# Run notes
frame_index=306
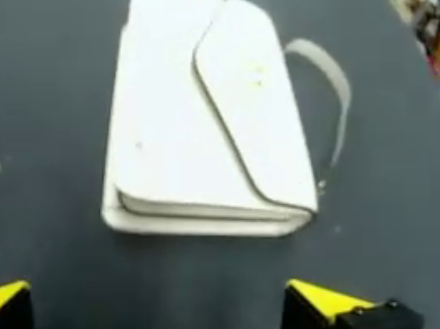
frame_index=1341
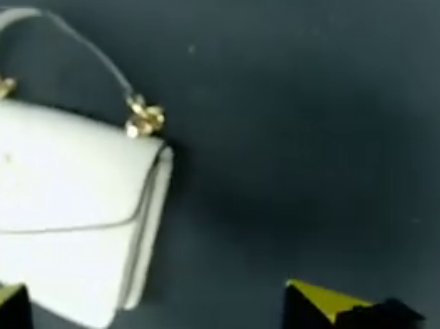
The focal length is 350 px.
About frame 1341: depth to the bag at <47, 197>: 213 millimeters
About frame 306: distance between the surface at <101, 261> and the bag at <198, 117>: 107 millimeters
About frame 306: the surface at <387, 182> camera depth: 327 millimeters
